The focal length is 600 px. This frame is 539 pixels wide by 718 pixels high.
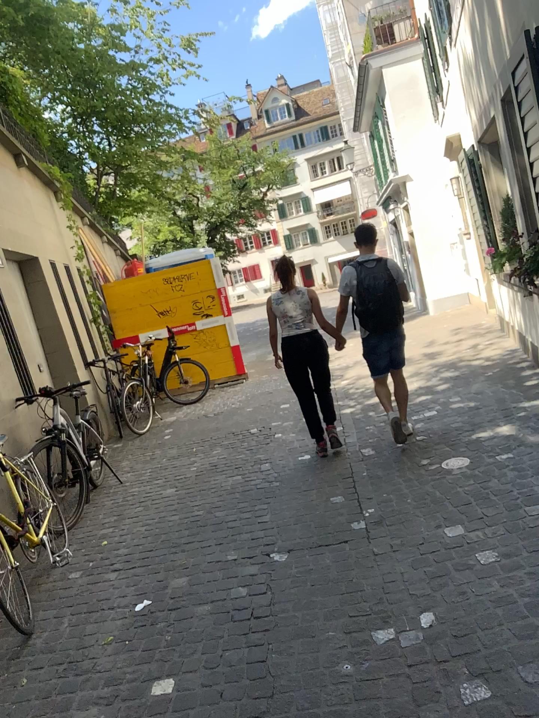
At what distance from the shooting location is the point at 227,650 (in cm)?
253

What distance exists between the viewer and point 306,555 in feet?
10.8

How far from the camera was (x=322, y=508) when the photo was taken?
3.92 m

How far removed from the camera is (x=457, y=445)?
437 centimetres

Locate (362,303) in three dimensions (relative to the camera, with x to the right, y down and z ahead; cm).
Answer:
(69, -41, 455)

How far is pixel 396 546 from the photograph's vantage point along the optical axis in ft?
10.3

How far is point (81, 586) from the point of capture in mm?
3482

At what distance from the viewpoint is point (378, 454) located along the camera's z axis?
4.68 m

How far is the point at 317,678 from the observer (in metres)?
2.25

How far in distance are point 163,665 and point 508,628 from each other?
1.39 metres

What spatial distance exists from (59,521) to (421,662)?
10.3 ft

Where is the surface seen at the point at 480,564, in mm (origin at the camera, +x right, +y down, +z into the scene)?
(959, 947, 2758)

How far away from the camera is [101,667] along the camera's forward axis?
2.60 m

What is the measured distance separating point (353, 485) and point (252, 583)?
4.38 feet

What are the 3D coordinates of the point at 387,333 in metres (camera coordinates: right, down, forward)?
(0.91, -0.18, 4.69)

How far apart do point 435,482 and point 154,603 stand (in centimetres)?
188
